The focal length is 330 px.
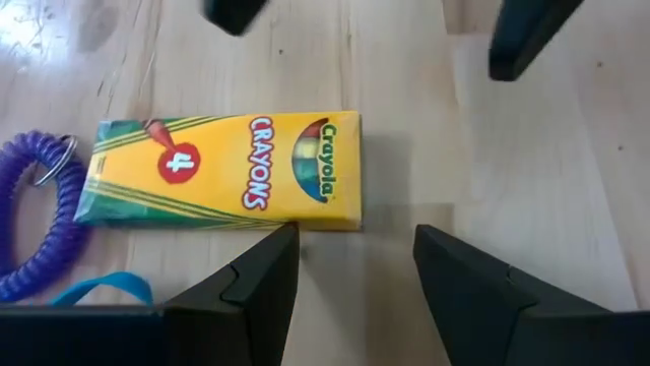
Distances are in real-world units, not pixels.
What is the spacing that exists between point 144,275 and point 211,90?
73 mm

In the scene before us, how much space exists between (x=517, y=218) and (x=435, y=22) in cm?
8.2

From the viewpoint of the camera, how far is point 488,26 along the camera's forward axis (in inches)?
5.10

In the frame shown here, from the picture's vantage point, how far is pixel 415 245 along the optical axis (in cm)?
10.5

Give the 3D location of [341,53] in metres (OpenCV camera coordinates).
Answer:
(0.006, -0.053, 0.131)

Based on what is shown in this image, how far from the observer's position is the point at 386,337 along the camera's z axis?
0.100m

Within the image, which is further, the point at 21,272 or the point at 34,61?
the point at 34,61

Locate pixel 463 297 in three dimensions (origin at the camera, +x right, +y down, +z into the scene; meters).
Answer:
(0.031, 0.026, 0.075)

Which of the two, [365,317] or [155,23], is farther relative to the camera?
[155,23]

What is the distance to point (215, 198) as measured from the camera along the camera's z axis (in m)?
0.104

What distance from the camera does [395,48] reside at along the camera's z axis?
13.0 centimetres

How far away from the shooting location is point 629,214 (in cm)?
10.4

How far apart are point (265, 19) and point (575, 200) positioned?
136 mm

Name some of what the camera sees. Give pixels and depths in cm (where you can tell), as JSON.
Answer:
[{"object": "blue band", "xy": [120, 280]}, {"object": "yellow crayon box", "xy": [229, 170], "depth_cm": 10.6}]

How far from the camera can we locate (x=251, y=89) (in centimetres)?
13.0

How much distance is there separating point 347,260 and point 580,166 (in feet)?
0.279

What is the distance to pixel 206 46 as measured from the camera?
0.138 m
